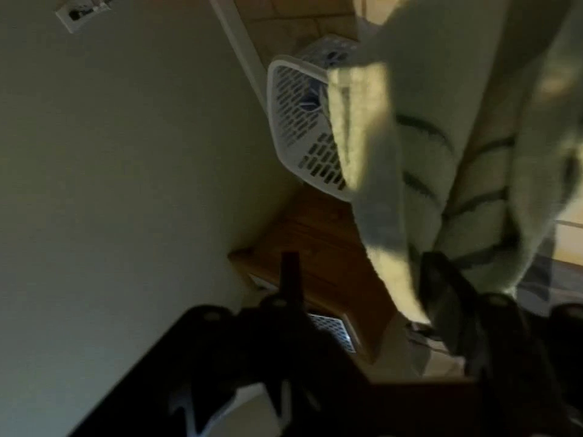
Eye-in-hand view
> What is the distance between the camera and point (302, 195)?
203.2 centimetres from the camera.
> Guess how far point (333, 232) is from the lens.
That's 179.9 centimetres.
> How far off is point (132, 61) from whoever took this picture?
The camera is 147.5 centimetres from point (132, 61).
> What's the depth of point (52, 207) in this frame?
The depth is 136.5 centimetres.
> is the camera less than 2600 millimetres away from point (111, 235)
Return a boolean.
True
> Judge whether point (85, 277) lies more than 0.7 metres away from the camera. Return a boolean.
True
